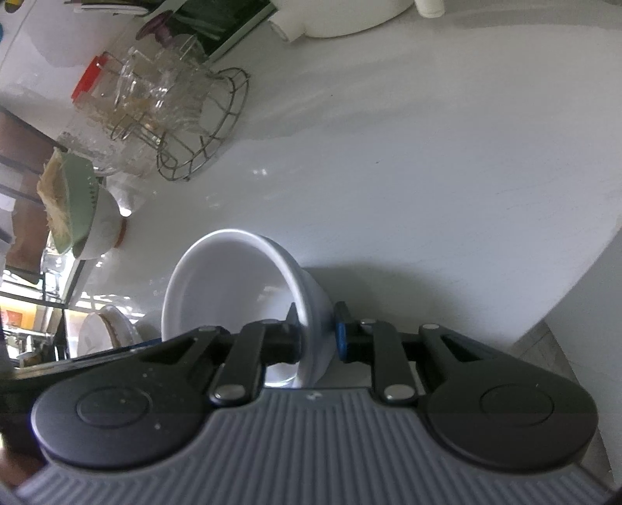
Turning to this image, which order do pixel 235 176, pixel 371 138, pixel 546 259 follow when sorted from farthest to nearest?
1. pixel 235 176
2. pixel 371 138
3. pixel 546 259

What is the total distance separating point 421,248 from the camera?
166mm

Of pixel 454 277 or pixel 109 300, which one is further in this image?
pixel 109 300

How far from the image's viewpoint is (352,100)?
0.219m

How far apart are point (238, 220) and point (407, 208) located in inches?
5.62

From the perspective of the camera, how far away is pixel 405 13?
217 millimetres

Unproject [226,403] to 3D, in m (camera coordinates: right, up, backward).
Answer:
(-0.019, -0.034, -0.051)

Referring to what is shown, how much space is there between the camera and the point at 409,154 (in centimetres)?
18.5

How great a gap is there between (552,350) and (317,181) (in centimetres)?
19.8

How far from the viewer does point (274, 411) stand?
4.9cm

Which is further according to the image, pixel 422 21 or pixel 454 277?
pixel 422 21

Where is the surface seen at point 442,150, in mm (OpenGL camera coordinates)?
(84, 61, -174)

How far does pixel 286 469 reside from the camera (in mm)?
36

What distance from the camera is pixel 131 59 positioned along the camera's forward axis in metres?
0.169

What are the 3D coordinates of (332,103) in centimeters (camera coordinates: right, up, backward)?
(1.3, 11.9, -22.8)

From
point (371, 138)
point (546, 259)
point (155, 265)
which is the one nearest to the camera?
point (546, 259)

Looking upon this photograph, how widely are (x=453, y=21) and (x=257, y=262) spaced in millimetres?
277

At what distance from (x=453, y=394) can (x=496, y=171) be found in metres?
0.153

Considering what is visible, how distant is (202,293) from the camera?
6.81 inches

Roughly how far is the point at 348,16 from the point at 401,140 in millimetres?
151

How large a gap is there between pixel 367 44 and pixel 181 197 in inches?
10.11

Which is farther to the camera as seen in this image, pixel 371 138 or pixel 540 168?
pixel 371 138

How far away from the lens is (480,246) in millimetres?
150
